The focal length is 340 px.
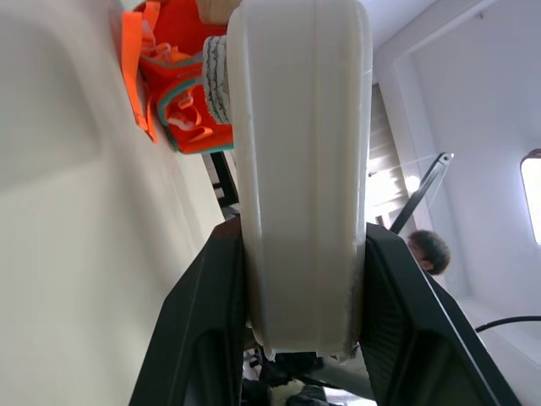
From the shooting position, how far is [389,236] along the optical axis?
0.076m

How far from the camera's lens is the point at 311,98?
0.225ft

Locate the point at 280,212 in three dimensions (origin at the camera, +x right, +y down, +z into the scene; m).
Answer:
(0.002, 0.002, 0.070)

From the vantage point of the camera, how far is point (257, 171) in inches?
2.75

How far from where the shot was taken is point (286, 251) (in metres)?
0.072

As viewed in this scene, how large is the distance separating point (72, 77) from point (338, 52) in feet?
0.741

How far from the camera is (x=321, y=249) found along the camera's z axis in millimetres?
71

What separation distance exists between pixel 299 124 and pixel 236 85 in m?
0.016

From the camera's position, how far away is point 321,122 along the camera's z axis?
69 millimetres

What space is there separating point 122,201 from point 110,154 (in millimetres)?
38

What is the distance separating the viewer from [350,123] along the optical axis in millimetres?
68

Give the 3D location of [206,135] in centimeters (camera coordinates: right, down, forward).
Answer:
(-8.7, -9.4, 45.4)

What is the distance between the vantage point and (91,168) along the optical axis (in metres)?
0.220

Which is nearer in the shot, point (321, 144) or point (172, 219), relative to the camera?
point (321, 144)

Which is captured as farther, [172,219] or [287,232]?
[172,219]

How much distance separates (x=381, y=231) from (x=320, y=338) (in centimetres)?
2.9

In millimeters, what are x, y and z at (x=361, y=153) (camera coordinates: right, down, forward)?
(19, -10, 68)

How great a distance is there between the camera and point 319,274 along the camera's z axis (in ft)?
0.239

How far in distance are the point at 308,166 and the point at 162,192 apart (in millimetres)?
307

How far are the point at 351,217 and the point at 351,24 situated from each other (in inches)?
1.55
